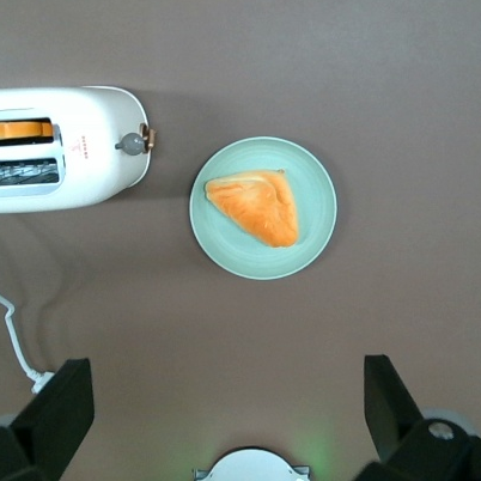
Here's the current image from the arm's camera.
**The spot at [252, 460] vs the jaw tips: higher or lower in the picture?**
Lower.

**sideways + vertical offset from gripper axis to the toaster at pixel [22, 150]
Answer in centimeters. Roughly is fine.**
24 centimeters left; 6 centimeters up.

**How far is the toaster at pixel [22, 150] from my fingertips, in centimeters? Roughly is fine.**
Approx. 41 centimeters.

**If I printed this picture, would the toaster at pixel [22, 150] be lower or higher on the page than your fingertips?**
Higher.

